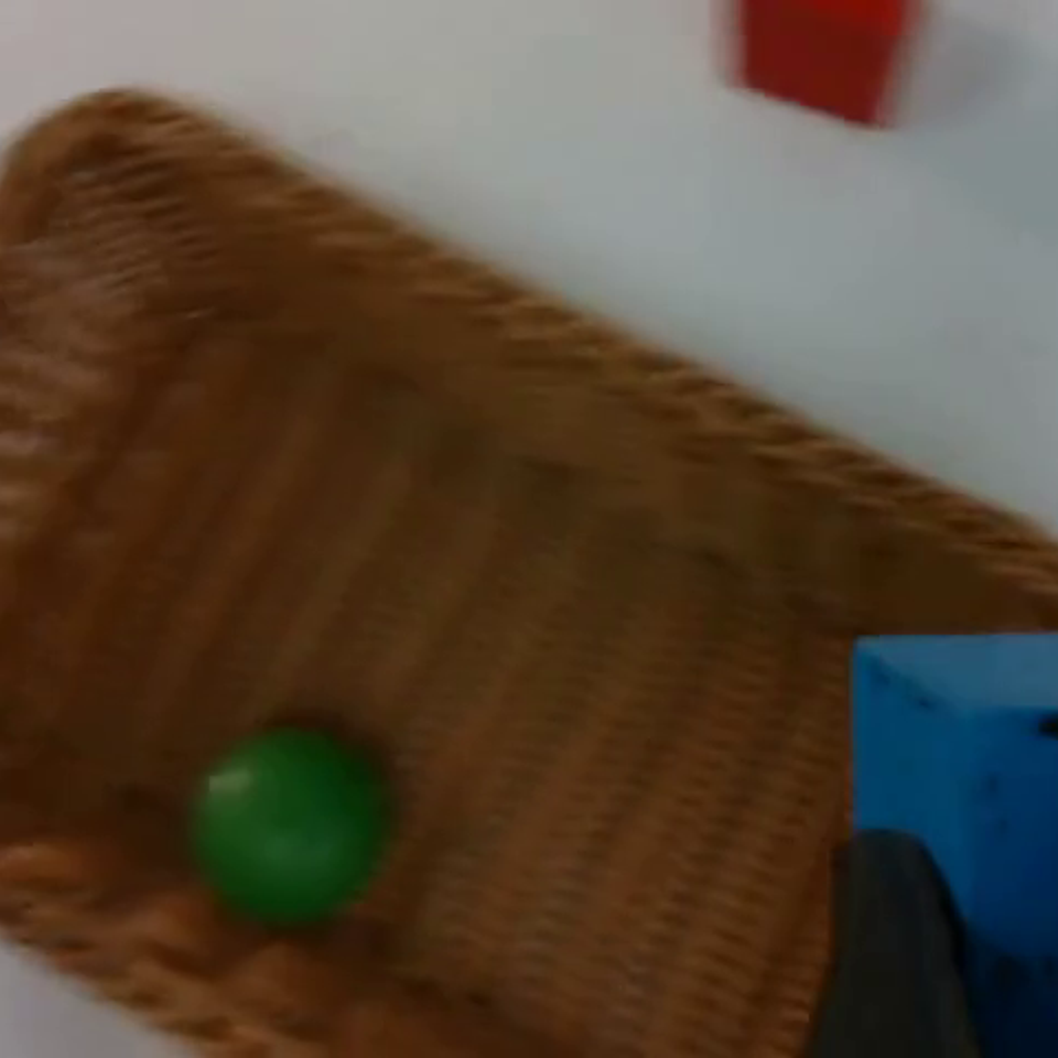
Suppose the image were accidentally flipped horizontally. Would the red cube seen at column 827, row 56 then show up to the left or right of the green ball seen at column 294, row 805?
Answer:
left
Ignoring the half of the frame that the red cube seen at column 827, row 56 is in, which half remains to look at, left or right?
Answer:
left
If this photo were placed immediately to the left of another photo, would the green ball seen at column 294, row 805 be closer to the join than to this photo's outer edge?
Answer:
no
